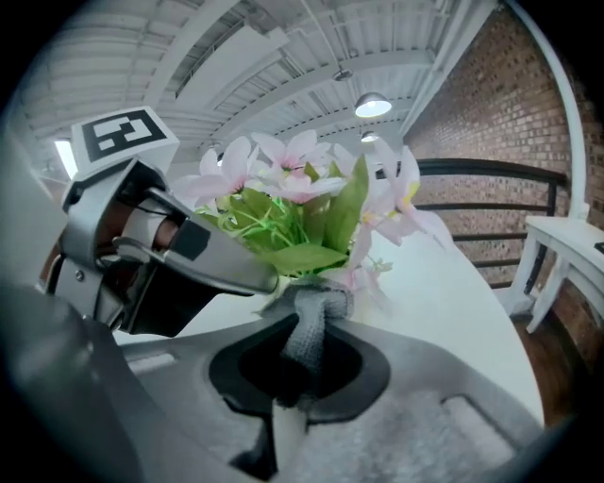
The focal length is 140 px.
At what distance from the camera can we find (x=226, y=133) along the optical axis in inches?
104.33

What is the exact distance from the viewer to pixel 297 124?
12.186 ft

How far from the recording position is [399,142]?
422.3 cm

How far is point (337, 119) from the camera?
329.9cm

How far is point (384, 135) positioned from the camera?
4286 mm

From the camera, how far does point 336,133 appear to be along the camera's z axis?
478.3 cm

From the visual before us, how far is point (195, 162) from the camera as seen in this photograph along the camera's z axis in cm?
320.0

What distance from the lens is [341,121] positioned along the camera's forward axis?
3.296 meters

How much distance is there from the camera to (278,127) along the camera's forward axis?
11.978 ft
